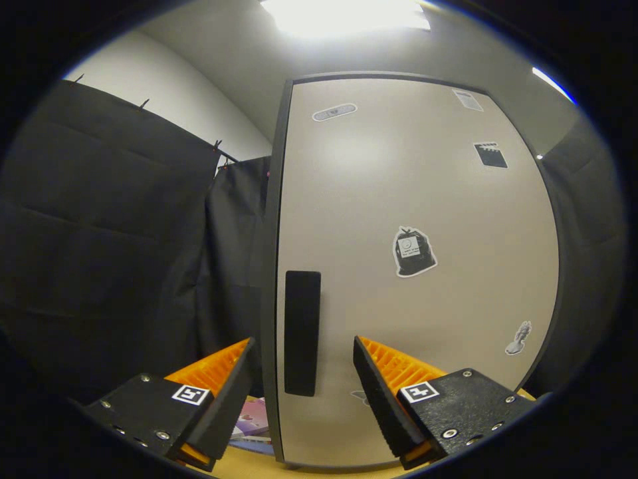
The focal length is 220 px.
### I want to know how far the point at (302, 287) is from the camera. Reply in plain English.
The point at (302, 287) lies at roughly 7.0 in from the camera.

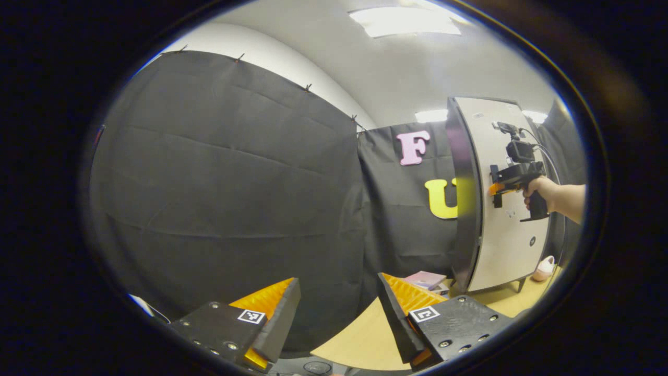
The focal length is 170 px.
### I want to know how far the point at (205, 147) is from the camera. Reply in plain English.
The point at (205, 147) lies at roughly 19.8 in from the camera.

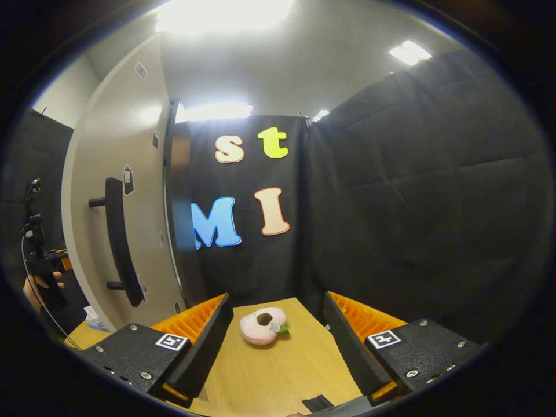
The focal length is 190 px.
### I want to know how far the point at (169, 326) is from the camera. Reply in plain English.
The point at (169, 326) lies at roughly 3.0 in from the camera.

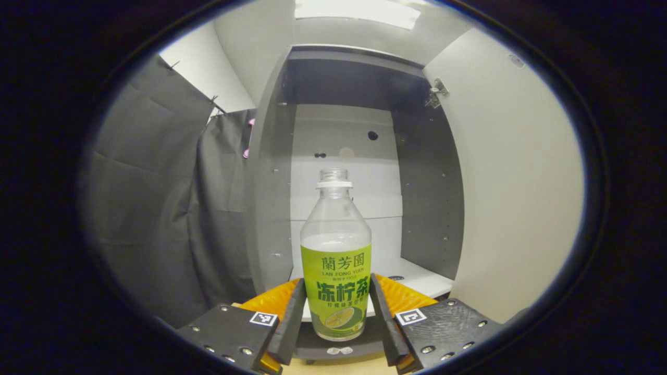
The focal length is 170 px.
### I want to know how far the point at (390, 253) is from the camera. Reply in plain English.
The point at (390, 253) lies at roughly 19.0 in from the camera.

